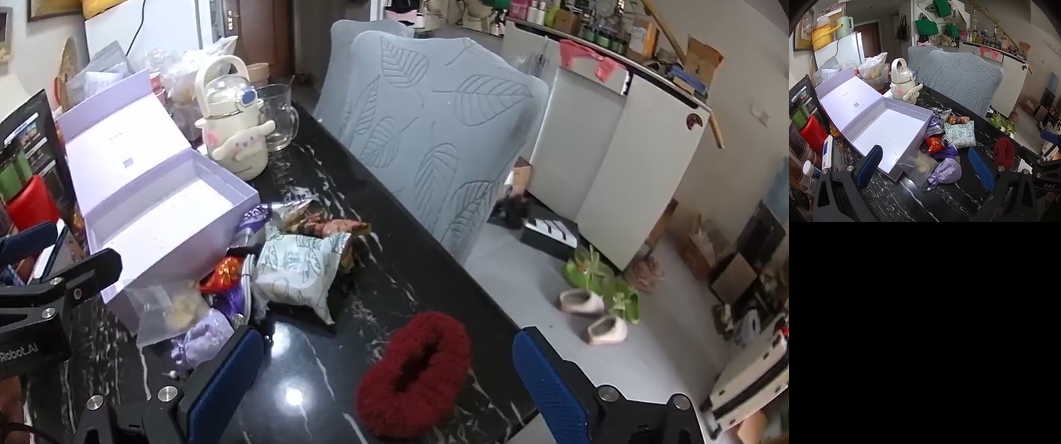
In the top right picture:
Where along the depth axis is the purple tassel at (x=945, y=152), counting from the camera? about 23.4 cm
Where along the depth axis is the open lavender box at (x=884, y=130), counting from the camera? about 33.4 cm
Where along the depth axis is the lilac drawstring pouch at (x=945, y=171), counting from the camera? about 19.9 cm
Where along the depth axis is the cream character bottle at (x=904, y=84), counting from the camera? about 34.3 cm
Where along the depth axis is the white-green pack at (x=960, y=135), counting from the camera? about 26.8 cm
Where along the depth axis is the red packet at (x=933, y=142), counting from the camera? about 26.2 cm
